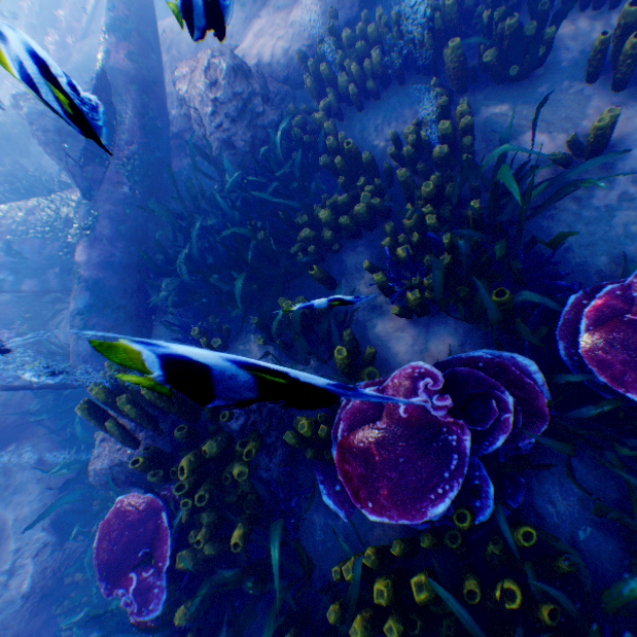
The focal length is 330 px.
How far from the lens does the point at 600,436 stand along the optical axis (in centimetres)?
247

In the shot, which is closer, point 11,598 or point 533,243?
point 533,243

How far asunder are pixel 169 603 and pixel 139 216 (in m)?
5.80

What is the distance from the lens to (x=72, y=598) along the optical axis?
511cm

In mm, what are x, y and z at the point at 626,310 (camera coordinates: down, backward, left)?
(-61, -2467, -2277)

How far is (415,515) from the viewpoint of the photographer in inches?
86.9

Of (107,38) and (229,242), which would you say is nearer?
(229,242)

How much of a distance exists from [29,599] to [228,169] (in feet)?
25.6

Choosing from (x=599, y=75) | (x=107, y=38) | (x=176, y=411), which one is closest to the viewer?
(x=176, y=411)

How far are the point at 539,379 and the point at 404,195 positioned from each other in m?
2.61

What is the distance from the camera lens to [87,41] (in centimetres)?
1384

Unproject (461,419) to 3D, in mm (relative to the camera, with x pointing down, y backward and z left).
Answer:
(757, -2484, -1072)

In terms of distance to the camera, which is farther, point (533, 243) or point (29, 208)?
point (29, 208)

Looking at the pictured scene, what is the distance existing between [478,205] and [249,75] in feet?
14.4

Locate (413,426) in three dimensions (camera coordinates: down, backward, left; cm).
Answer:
(78, -237, -68)

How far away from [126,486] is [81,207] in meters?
4.79

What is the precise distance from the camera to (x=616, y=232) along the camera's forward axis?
127 inches

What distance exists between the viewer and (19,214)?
7.74 metres

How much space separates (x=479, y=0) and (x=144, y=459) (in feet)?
24.3

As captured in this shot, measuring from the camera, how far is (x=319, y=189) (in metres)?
5.23

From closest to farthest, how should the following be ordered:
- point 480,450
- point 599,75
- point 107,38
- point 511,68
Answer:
1. point 480,450
2. point 599,75
3. point 511,68
4. point 107,38

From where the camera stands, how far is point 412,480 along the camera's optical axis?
2244mm

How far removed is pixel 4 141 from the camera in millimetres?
11790
